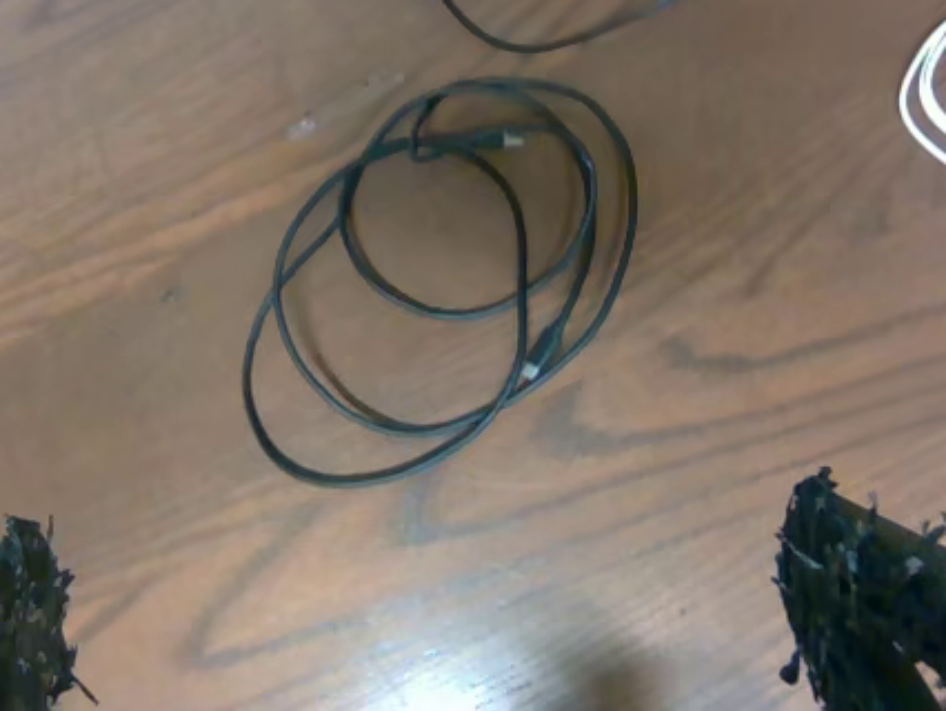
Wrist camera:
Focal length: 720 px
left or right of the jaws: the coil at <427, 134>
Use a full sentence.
In this image, the coil at <427, 134> sits on the gripper's right.
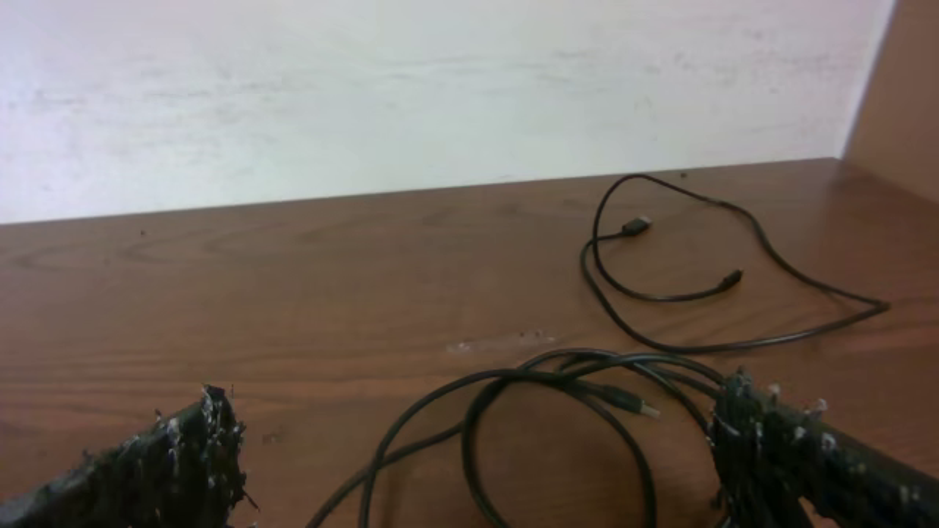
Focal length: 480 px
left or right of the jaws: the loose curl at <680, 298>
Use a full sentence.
In this image, the loose curl at <680, 298> sits on the gripper's right.
